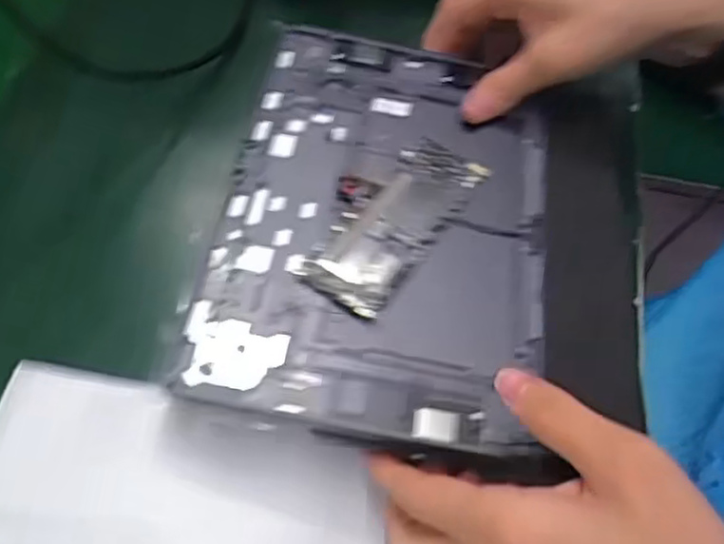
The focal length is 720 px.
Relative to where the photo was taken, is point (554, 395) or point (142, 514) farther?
point (142, 514)

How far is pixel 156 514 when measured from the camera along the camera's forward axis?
31.7cm

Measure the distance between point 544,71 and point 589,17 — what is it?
3.6cm

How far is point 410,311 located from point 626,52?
197mm

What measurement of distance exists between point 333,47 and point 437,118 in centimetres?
8.1

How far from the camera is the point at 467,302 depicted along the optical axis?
0.356 meters

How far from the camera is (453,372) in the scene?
334mm

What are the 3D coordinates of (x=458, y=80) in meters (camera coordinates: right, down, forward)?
(0.060, -0.119, 0.447)

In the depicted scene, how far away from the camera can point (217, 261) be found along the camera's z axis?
35.2 cm

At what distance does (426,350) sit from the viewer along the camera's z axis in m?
0.338

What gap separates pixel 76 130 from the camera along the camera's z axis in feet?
1.394

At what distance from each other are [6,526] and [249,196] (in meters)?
0.188

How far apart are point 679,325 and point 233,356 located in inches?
9.81

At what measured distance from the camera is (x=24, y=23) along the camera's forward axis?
44.6 centimetres

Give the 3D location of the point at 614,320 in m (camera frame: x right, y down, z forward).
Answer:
(0.170, 0.032, 0.485)

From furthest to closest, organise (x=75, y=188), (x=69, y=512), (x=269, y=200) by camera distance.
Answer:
(x=75, y=188) → (x=269, y=200) → (x=69, y=512)

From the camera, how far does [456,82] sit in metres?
0.446

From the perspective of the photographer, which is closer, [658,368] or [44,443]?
[44,443]

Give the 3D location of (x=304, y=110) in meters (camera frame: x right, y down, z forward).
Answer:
(-0.033, -0.094, 0.419)

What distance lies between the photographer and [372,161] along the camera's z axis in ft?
1.323

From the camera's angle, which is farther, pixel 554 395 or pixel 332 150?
pixel 332 150

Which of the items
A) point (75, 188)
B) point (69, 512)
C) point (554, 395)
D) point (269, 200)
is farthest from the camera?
point (75, 188)

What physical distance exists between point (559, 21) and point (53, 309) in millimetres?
323
